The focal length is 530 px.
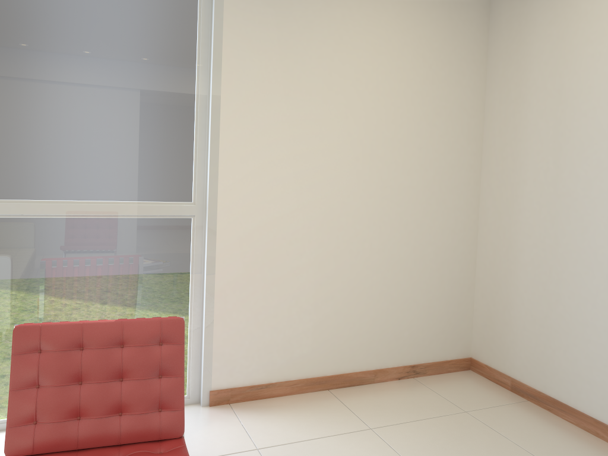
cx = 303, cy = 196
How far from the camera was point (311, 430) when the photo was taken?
9.96ft

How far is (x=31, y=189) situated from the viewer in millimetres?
2900

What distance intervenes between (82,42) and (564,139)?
298 centimetres

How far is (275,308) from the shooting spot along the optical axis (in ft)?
11.3

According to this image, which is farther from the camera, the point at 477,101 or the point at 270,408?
the point at 477,101

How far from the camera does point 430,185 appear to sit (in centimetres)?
386

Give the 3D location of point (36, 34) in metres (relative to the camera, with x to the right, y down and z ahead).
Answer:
(-1.46, -0.89, 2.86)

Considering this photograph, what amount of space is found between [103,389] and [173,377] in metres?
0.29

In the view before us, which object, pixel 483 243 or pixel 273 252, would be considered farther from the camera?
pixel 483 243

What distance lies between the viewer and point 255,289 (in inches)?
133

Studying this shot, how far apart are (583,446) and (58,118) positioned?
3487 mm

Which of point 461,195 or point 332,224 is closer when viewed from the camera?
point 332,224

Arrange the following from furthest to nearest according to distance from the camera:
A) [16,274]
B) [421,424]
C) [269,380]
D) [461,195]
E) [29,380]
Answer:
[461,195] → [269,380] → [421,424] → [16,274] → [29,380]

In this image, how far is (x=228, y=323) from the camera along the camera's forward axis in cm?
332

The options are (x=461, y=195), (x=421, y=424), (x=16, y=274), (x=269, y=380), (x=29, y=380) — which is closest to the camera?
(x=29, y=380)

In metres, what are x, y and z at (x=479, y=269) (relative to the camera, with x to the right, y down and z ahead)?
(1.35, 0.56, 4.04)

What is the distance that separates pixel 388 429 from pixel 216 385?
1088mm

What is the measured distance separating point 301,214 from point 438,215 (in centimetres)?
110

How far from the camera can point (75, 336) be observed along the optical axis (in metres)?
2.21

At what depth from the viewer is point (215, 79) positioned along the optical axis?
10.5ft

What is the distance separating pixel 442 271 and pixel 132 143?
239cm

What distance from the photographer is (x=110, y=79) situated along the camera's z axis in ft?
9.92

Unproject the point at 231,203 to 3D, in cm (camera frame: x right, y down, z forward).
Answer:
(-45, 4, 328)
